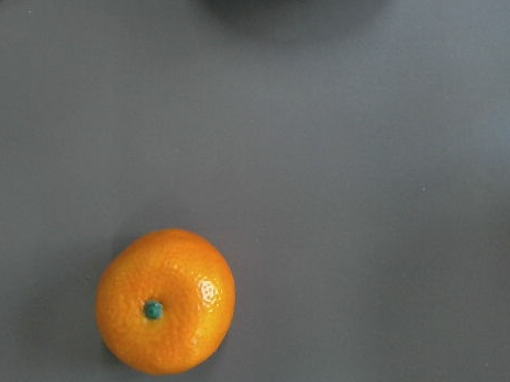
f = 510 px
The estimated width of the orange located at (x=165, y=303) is 7 centimeters.
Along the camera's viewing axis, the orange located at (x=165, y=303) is 25 centimeters out.
